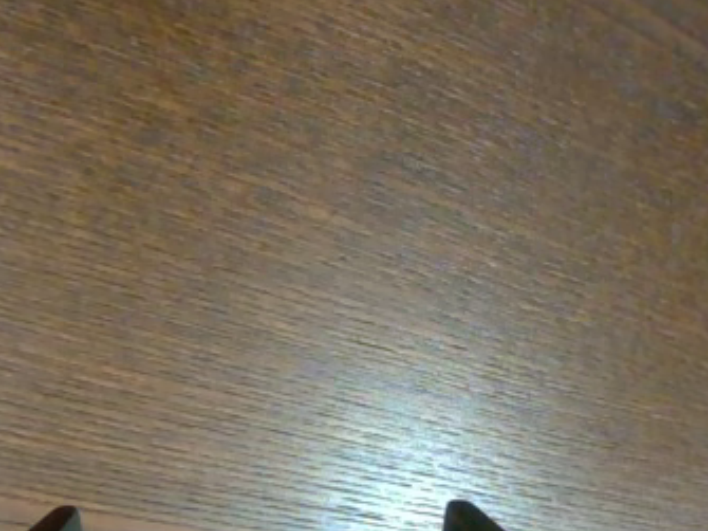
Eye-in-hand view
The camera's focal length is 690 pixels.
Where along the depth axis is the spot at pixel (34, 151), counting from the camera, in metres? 0.126m, roughly.
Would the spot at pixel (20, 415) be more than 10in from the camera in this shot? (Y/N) N
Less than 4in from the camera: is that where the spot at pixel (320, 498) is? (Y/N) N
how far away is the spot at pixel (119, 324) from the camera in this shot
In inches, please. That's 5.6in.
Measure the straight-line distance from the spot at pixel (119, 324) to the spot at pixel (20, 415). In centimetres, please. Best guess: 3.2cm.
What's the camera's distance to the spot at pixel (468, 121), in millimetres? It's 146mm away.
